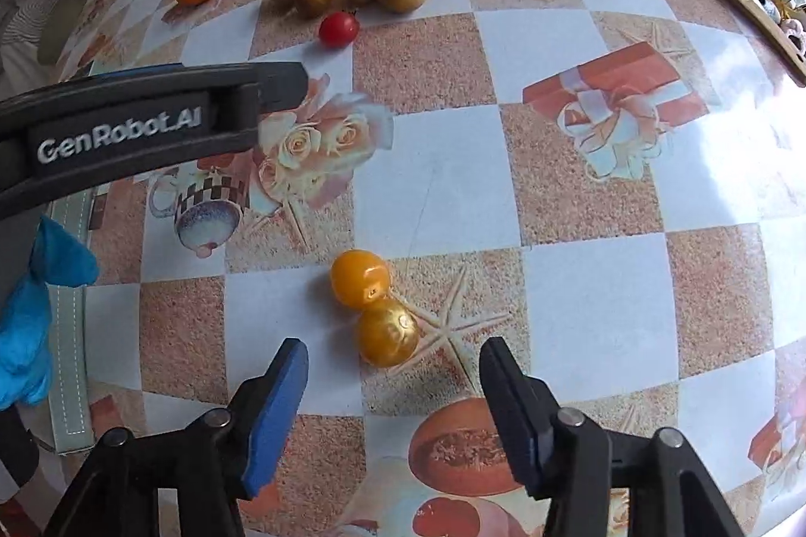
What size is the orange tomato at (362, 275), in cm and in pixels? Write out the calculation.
True span: about 2.1 cm
Edges: (333, 290), (386, 264)
Span in the image = sqrt((386 - 333)^2 + (290 - 264)^2) = 59 px
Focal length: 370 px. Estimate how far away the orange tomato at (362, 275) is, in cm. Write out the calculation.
Distance = focal length * true span / span in the image = 370 * 2.1 / 59 = 13.2 cm
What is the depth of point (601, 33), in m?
0.144
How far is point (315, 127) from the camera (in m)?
0.164
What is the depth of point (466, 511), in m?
0.117
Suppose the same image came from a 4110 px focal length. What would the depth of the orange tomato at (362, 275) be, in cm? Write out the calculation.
Distance = focal length * true span / span in the image = 4110 * 2.1 / 59 = 146.3 cm
